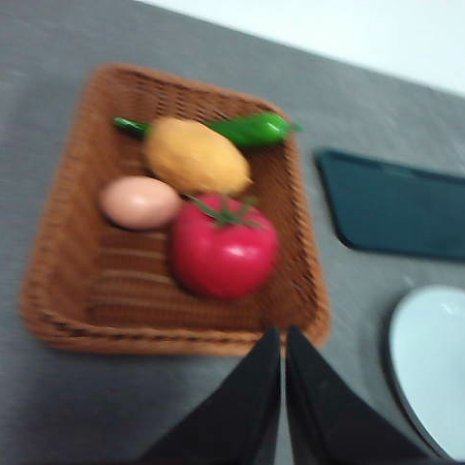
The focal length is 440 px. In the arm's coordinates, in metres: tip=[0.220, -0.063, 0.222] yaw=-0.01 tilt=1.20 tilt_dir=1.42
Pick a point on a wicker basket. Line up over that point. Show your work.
Wicker basket: pixel (68, 261)
Going straight down, the gripper lands: below the picture
Gap right in the picture ~ -0.099 m
Gap up in the picture ~ 0.132 m
Picture right, in the arm's axes = (cos(yaw), sin(yaw)) = (cos(-0.01), sin(-0.01)) = (1.000, -0.010)
Picture up, in the arm's axes = (-sin(yaw), cos(yaw)) = (0.010, 1.000)
Move = gap right * picture right + gap up * picture up = -0.099 * (1.000, -0.010) + 0.132 * (0.010, 1.000) = (-0.098, 0.133) m
Goal = tip + move = (0.220, -0.063) + (-0.098, 0.133) = (0.122, 0.070) m
Distance to move = sqrt((-0.098)**2 + 0.133**2) = 0.165 m
Lined up already (within 0.02 m)? 0.165 >= 0.02, so no
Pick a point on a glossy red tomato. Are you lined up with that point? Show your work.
Glossy red tomato: pixel (223, 249)
Going straight down, the gripper lands: below the picture
Gap right in the picture ~ -0.003 m
Gap up in the picture ~ 0.144 m
Picture right, in the arm's axes = (cos(yaw), sin(yaw)) = (cos(-0.01), sin(-0.01)) = (1.000, -0.010)
Picture up, in the arm's axes = (-sin(yaw), cos(yaw)) = (0.010, 1.000)
Move = gap right * picture right + gap up * picture up = -0.003 * (1.000, -0.010) + 0.144 * (0.010, 1.000) = (-0.002, 0.144) m
Goal = tip + move = (0.220, -0.063) + (-0.002, 0.144) = (0.218, 0.081) m
Distance to move = sqrt((-0.002)**2 + 0.144**2) = 0.144 m
Lined up (within 0.02 m)? 0.144 >= 0.02, so no
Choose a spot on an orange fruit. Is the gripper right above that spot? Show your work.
Orange fruit: pixel (196, 156)
Going straight down, the gripper lands: below the picture
Gap right in the picture ~ -0.037 m
Gap up in the picture ~ 0.245 m
Picture right, in the arm's axes = (cos(yaw), sin(yaw)) = (cos(-0.01), sin(-0.01)) = (1.000, -0.010)
Picture up, in the arm's axes = (-sin(yaw), cos(yaw)) = (0.010, 1.000)
Move = gap right * picture right + gap up * picture up = -0.037 * (1.000, -0.010) + 0.245 * (0.010, 1.000) = (-0.035, 0.245) m
Goal = tip + move = (0.220, -0.063) + (-0.035, 0.245) = (0.185, 0.182) m
Distance to move = sqrt((-0.035)**2 + 0.245**2) = 0.247 m
Lined up (within 0.02 m)? 0.247 >= 0.02, so no
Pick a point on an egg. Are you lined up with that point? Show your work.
Egg: pixel (140, 203)
Going straight down, the gripper lands: below the picture
Gap right in the picture ~ -0.068 m
Gap up in the picture ~ 0.195 m
Picture right, in the arm's axes = (cos(yaw), sin(yaw)) = (cos(-0.01), sin(-0.01)) = (1.000, -0.010)
Picture up, in the arm's axes = (-sin(yaw), cos(yaw)) = (0.010, 1.000)
Move = gap right * picture right + gap up * picture up = -0.068 * (1.000, -0.010) + 0.195 * (0.010, 1.000) = (-0.066, 0.196) m
Goal = tip + move = (0.220, -0.063) + (-0.066, 0.196) = (0.154, 0.133) m
Distance to move = sqrt((-0.066)**2 + 0.196**2) = 0.207 m
Lined up (within 0.02 m)? 0.207 >= 0.02, so no
